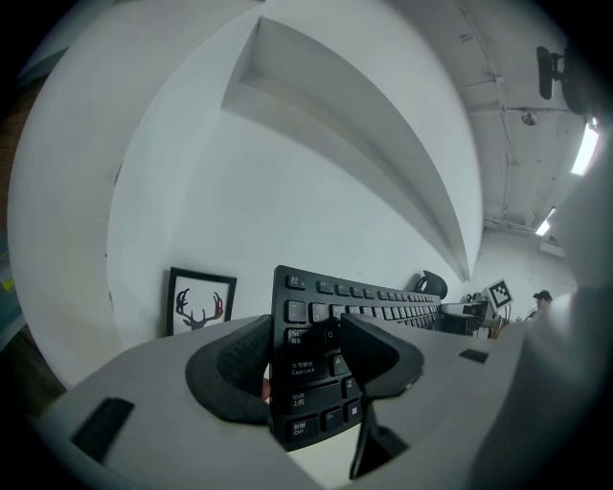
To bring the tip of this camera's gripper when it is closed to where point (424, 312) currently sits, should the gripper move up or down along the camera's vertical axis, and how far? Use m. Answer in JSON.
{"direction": "down", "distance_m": 0.047}

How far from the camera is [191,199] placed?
8.29 inches

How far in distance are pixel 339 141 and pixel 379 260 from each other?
391 mm

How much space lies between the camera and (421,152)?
374 millimetres

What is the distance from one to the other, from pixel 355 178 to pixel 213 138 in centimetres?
37.7

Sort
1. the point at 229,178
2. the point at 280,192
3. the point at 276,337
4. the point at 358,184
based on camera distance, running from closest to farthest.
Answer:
the point at 276,337 < the point at 229,178 < the point at 280,192 < the point at 358,184

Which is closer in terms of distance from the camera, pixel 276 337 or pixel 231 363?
pixel 231 363

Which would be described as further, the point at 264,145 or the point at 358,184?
the point at 358,184

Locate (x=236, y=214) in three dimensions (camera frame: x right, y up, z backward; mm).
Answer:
(-135, 55, -253)

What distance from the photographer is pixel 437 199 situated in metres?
0.518

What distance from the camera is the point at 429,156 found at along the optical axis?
1.267ft

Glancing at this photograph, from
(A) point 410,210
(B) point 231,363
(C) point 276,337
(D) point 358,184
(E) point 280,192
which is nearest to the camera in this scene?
(B) point 231,363

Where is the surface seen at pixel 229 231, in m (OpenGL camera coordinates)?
(-0.130, 0.021, -0.221)

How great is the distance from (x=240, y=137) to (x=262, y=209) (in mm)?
166

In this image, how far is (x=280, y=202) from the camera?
0.338m

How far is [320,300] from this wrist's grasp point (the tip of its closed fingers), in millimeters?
8

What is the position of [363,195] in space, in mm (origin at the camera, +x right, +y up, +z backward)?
(178, 156, -435)

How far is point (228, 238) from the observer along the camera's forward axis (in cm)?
21.2

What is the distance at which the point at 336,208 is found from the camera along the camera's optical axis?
41.3cm

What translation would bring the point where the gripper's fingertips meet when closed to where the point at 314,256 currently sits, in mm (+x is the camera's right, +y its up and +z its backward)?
(5, 29, -183)

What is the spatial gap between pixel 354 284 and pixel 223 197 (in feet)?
0.947

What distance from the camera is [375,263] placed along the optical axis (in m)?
0.429

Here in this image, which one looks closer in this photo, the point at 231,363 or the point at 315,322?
the point at 231,363

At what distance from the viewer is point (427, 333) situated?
6.1 centimetres

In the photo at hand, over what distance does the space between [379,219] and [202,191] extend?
54.1 cm

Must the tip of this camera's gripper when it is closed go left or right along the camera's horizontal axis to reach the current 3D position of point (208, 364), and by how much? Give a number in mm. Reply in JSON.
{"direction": "left", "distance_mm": 50}

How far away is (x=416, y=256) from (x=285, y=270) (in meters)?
0.690
